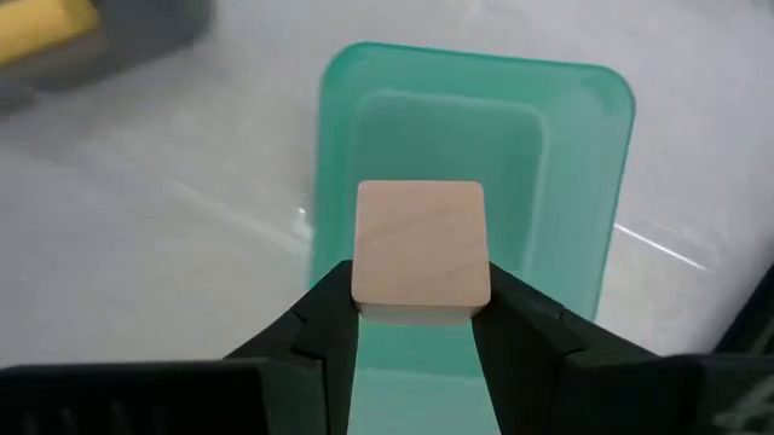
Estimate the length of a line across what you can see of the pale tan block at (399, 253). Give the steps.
Physical size ~ 3.1 cm
Edge pixels: (353, 253), (487, 253)
Size in pixels = 487 - 353 = 134 px
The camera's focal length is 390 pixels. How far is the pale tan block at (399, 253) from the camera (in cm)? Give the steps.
Depth = focal length * physical size / size in pixels = 390 * 3.1 / 134 = 9.0 cm
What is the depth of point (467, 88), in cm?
20.9
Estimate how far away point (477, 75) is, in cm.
17.9
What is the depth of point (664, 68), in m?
0.216
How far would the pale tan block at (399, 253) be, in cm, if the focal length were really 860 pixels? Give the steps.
Depth = focal length * physical size / size in pixels = 860 * 3.1 / 134 = 19.9 cm
